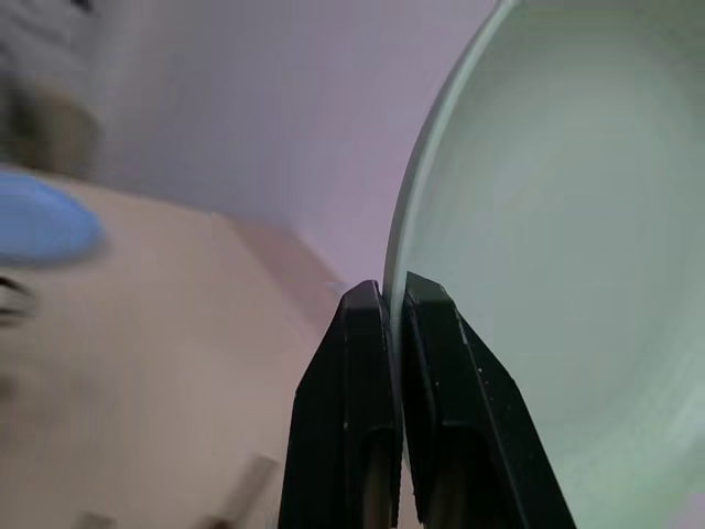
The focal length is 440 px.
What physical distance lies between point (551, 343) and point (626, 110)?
0.072 meters

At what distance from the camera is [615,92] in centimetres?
12.3

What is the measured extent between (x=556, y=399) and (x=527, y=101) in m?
0.093

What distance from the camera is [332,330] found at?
7.4cm

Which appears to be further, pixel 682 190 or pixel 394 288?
pixel 682 190

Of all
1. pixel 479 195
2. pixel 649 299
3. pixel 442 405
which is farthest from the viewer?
pixel 649 299

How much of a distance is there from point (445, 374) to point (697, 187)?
0.453 ft

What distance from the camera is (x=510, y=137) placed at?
11.0 cm

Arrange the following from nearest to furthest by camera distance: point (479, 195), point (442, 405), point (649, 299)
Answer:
point (442, 405), point (479, 195), point (649, 299)

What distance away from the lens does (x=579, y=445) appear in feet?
0.482

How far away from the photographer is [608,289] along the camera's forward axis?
0.461 ft

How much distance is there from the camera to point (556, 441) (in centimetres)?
14.2

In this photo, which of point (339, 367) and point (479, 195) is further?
point (479, 195)

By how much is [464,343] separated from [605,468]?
0.120m

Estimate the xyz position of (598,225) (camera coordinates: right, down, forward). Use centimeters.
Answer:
(7.7, -1.2, 13.1)

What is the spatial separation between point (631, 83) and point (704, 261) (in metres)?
0.075

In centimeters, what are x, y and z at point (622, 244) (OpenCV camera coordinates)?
(8.9, -0.6, 13.9)

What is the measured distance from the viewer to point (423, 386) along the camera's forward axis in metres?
0.066

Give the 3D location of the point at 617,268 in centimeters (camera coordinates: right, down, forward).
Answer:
(8.8, 0.1, 14.0)

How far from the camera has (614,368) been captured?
0.150m

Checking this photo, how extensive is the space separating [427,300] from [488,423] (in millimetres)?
23

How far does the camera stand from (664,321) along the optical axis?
0.516 ft

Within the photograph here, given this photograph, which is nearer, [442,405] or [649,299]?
[442,405]
